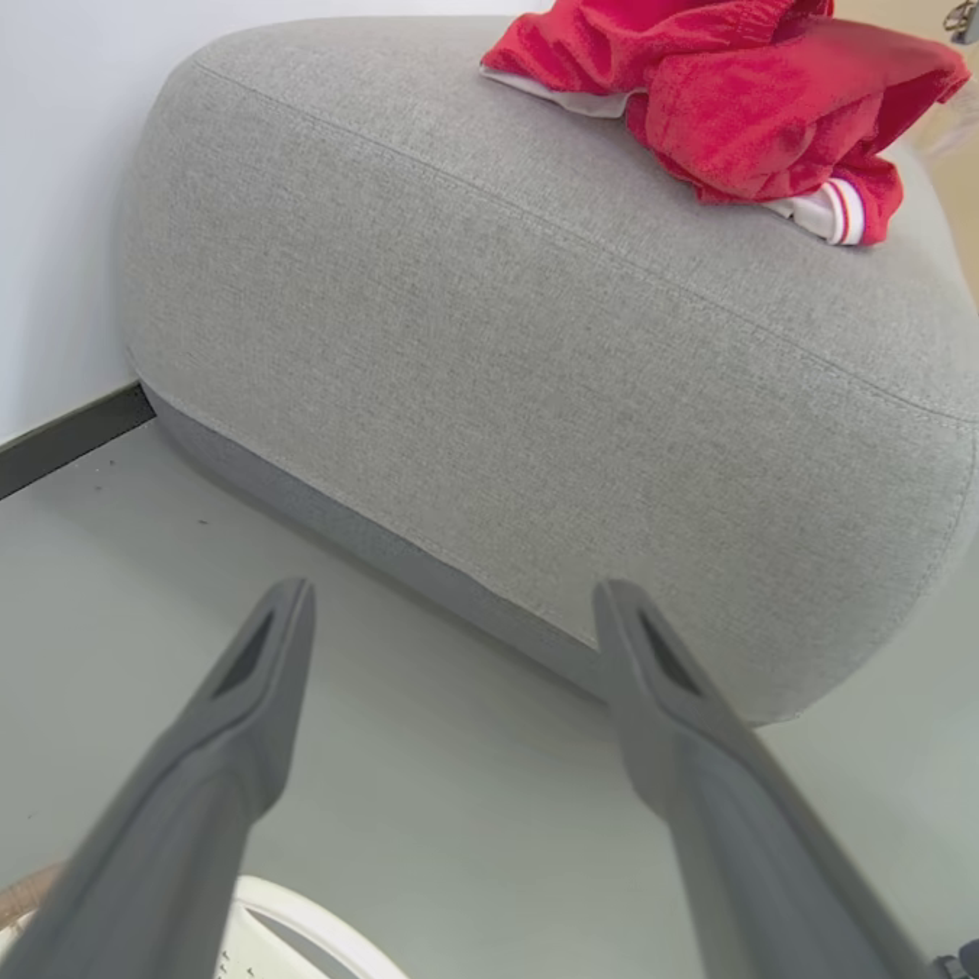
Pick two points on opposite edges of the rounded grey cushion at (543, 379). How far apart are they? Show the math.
Real size ~ 31.1 cm
Opposite edges: (464, 613), (627, 133)
Size in the image = sqrt((627 - 464)**2 + (613 - 133)**2) = 507 px
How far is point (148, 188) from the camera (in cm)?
42.2
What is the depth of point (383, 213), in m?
0.369
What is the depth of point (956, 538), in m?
0.352
